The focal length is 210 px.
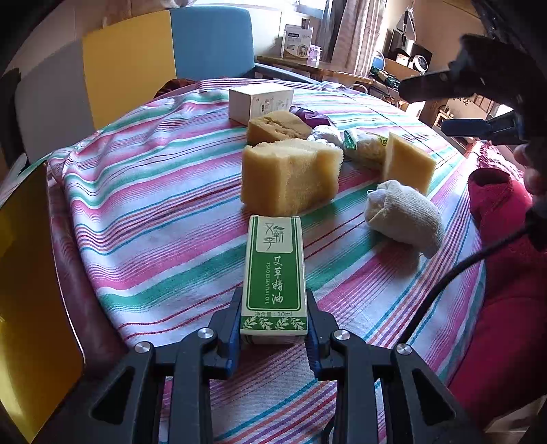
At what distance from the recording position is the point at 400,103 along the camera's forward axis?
56.16 inches

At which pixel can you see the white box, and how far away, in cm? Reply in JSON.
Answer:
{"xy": [260, 101], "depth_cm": 25.5}

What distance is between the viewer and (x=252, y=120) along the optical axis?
0.724 feet

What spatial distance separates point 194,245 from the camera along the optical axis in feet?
0.48

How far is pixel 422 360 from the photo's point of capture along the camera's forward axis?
0.05 m

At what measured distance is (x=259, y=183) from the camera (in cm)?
14.7

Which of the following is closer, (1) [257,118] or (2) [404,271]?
(2) [404,271]

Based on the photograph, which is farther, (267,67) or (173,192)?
(267,67)

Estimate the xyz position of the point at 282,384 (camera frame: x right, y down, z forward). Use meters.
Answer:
(0.006, 0.079, 0.095)

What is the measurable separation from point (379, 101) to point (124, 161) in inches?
30.10

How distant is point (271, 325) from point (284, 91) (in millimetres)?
329

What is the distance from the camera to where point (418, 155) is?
0.16 m

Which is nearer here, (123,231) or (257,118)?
(123,231)

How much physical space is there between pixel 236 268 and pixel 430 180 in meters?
0.22

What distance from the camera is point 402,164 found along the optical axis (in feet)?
0.58

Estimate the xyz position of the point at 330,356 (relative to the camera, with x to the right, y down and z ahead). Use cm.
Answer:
(2.2, 4.4, 6.8)

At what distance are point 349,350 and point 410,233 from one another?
4.84 inches

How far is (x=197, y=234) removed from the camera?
5.96 inches
